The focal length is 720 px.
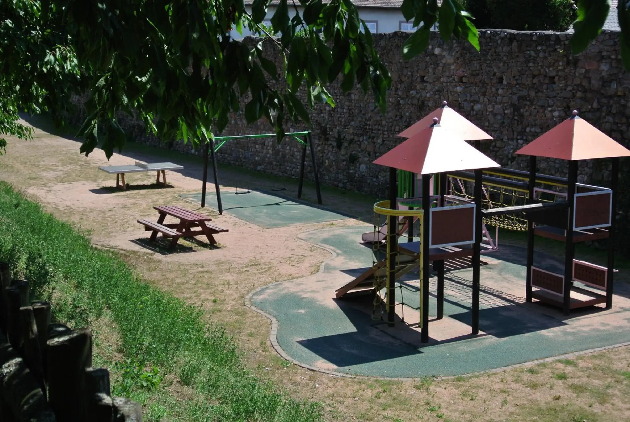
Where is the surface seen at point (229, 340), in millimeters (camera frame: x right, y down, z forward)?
(-916, 1383, 7711)

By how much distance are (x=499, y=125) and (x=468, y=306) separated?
216 inches

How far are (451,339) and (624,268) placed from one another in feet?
14.1

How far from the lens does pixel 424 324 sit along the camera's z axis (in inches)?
313

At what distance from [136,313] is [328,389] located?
2050 millimetres

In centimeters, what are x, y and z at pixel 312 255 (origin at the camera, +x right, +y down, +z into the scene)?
(-5, 71, 1166)

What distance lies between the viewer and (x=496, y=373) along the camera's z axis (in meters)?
7.06

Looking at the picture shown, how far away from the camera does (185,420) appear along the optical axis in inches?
189

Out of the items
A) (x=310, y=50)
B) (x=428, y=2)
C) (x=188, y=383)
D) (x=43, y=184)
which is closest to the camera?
(x=428, y=2)

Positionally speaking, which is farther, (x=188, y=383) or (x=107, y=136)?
(x=188, y=383)

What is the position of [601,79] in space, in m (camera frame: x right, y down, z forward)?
(4.76, -2.19, 12.02)

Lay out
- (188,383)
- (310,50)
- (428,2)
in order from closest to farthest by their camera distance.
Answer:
1. (428,2)
2. (310,50)
3. (188,383)

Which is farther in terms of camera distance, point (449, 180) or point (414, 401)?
point (449, 180)

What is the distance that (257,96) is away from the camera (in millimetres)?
4621

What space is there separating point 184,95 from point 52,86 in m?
3.12

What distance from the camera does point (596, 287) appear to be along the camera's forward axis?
30.1 ft

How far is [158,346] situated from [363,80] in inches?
119

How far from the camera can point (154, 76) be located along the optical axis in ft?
16.0

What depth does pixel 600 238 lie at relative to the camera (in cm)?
897

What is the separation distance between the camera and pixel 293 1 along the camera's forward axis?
498 centimetres

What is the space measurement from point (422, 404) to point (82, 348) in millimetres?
4036

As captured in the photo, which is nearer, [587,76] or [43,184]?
[587,76]

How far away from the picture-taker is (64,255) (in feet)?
29.1
